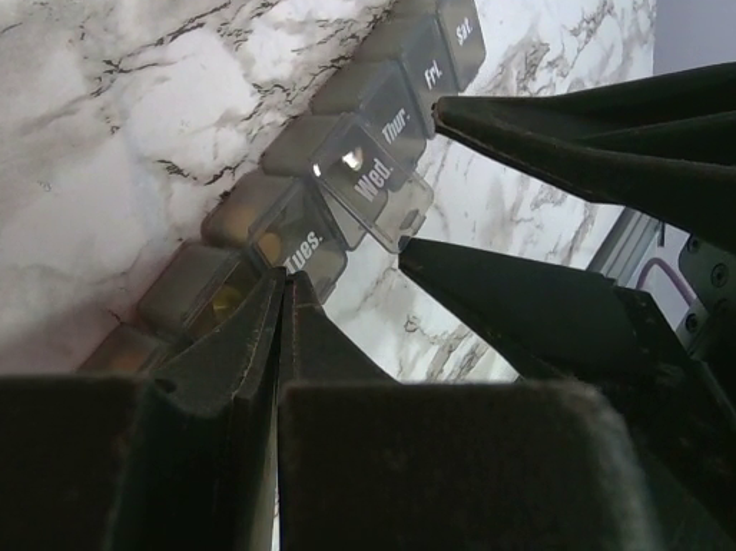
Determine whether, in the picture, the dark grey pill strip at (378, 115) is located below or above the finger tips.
Above
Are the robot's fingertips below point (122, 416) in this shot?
No
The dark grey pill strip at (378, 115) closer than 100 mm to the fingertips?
Yes
